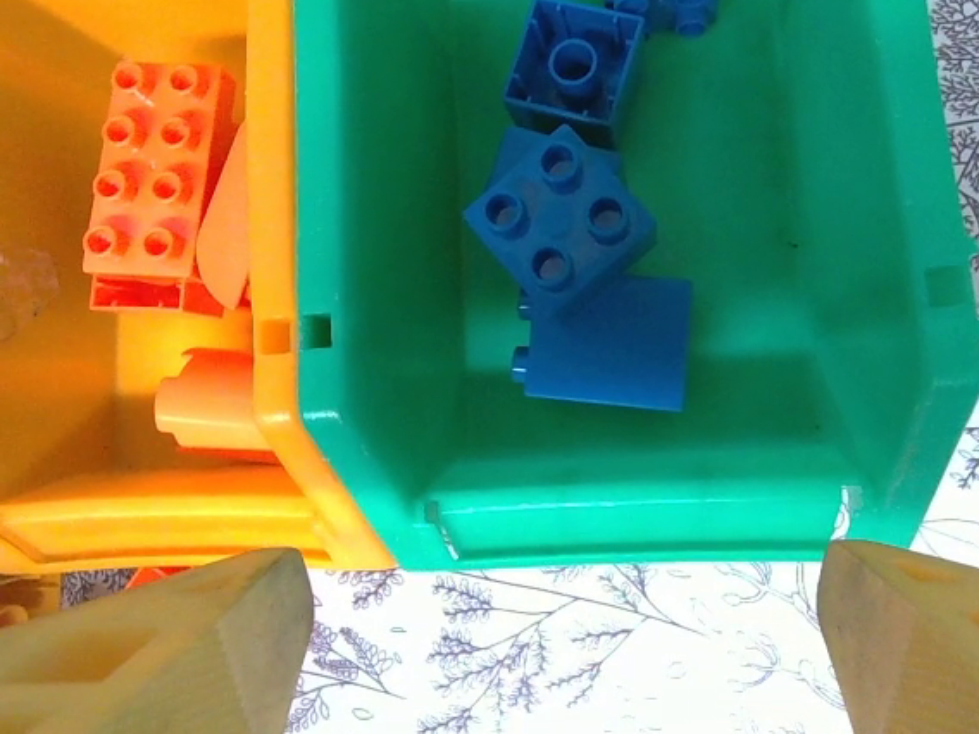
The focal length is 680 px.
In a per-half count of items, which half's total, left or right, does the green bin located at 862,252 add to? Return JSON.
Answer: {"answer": "right"}
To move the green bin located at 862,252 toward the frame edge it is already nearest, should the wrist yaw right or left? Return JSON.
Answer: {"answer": "left"}
